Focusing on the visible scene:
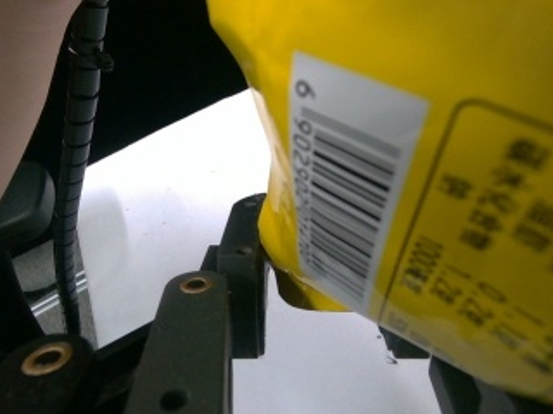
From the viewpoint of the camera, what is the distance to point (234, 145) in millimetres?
338

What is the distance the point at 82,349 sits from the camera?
0.07 m

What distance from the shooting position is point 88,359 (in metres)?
0.06

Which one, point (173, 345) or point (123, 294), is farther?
point (123, 294)

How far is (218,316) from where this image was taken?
0.07m

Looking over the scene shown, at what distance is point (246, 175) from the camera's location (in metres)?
0.31

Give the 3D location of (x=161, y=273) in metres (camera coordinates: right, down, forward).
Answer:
(-0.079, 0.046, 0.260)

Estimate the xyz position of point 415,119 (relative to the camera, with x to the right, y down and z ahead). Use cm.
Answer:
(1.6, -1.0, 4.2)

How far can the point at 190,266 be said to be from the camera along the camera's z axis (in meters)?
0.26

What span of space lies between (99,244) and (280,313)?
0.16m

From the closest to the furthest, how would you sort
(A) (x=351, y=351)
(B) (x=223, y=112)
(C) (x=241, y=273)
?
(C) (x=241, y=273)
(A) (x=351, y=351)
(B) (x=223, y=112)

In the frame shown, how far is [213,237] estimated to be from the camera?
27.0 cm

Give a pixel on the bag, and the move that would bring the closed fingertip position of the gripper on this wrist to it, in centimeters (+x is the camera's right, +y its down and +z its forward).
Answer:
[457,173], offset (0.9, -1.2, -7.0)

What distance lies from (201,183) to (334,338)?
17.3cm

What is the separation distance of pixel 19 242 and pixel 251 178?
6.41 inches

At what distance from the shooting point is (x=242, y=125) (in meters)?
0.36

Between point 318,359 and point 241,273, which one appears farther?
point 318,359

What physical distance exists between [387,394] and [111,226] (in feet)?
0.78
